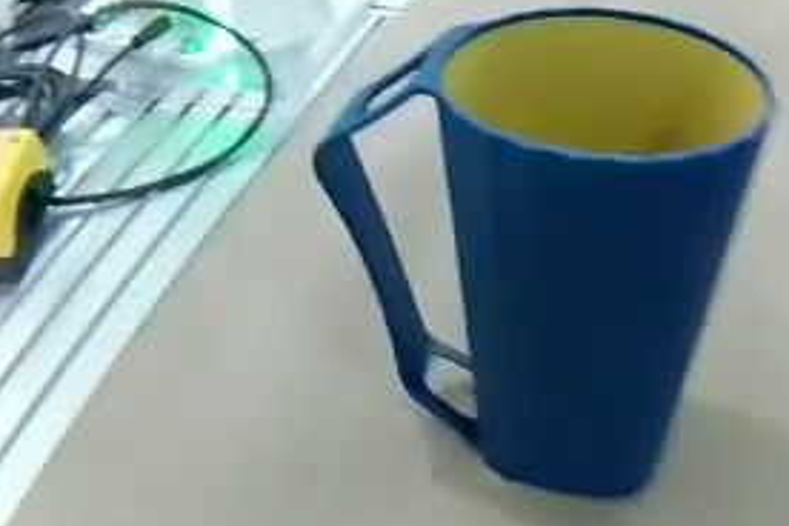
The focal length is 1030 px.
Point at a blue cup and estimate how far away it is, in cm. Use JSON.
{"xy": [576, 115], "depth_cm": 27.0}
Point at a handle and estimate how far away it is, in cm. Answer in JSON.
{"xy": [415, 78], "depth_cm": 23.5}
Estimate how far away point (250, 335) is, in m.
0.337
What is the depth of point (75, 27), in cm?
67.1
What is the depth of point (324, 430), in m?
0.308
